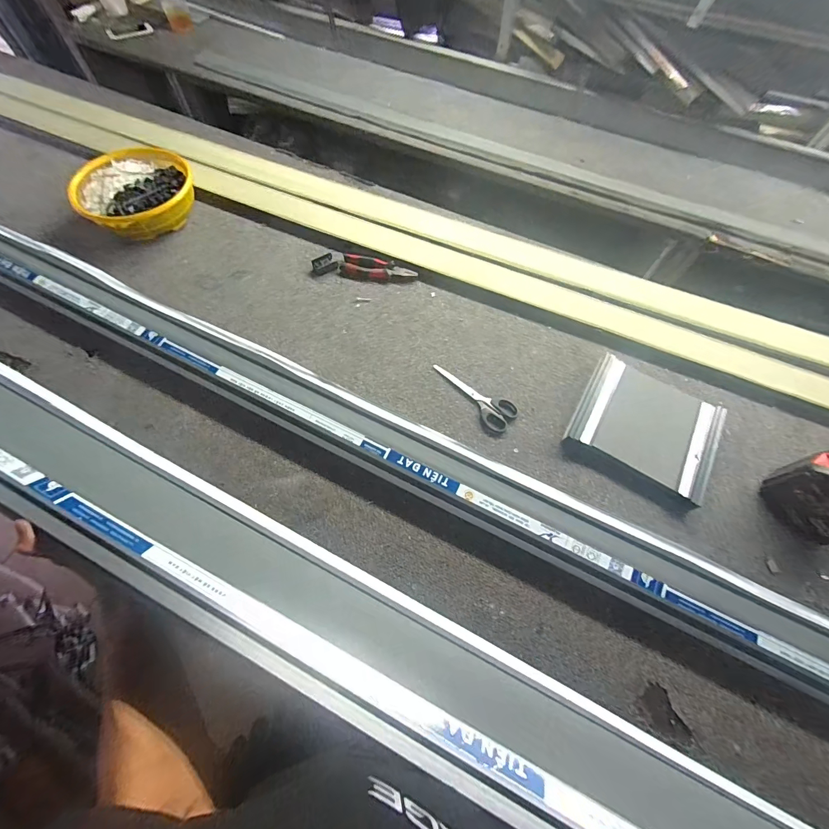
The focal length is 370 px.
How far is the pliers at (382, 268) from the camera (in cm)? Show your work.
Edges: (339, 264), (417, 277)
Actual size across the line of sight ≈ 16.8 cm
Size in the image = √((417 − 339)² + (277 − 264)²) = 79 px
Depth = focal length × actual size ÷ size in the image = 370 × 16.8 ÷ 79 = 78.7 cm
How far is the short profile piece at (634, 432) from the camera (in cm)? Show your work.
Edges: (579, 401), (713, 465)
Actual size across the line of sight ≈ 25.7 cm
Size in the image = √((713 − 579)² + (465 − 401)²) = 148 px
Depth = focal length × actual size ÷ size in the image = 370 × 25.7 ÷ 148 = 64.2 cm
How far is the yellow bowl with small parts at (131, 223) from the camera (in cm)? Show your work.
Edges: (66, 193), (194, 193)
Actual size across the line of sight ≈ 28.5 cm
Size in the image = 194 − 66 = 128 px
Depth = focal length × actual size ÷ size in the image = 370 × 28.5 ÷ 128 = 82.4 cm
